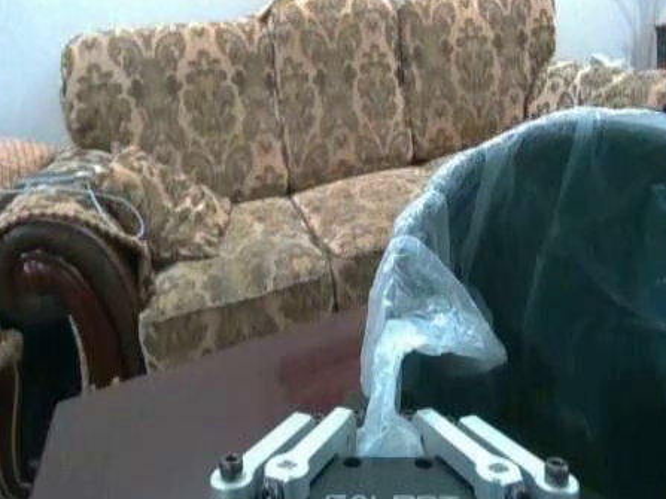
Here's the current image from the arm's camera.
### Estimate depth: the spot at pixel column 87, row 188.
[A] 308 centimetres
[B] 202 centimetres
[C] 133 centimetres
[D] 87 centimetres
[C] 133 centimetres

### Please tell me the depth of the spot at pixel column 115, row 46 as seen from the camera.
[A] 170 centimetres
[B] 72 centimetres
[C] 110 centimetres
[D] 46 centimetres
[A] 170 centimetres

### Depth estimate for the spot at pixel column 312, row 131, please.
[A] 89 centimetres
[B] 191 centimetres
[C] 130 centimetres
[B] 191 centimetres

### Give me the depth of the spot at pixel column 651, row 99.
[A] 355 centimetres
[B] 163 centimetres
[C] 773 centimetres
[D] 75 centimetres
[B] 163 centimetres

### Which sits in front relative to the camera, the spot at pixel column 307, row 298 or the spot at pixel column 11, row 61?
[A] the spot at pixel column 307, row 298
[B] the spot at pixel column 11, row 61
[A] the spot at pixel column 307, row 298

### Does the gap between the lens and the spot at pixel column 479, row 17 exceed 100 centimetres?
[A] No
[B] Yes
[B] Yes

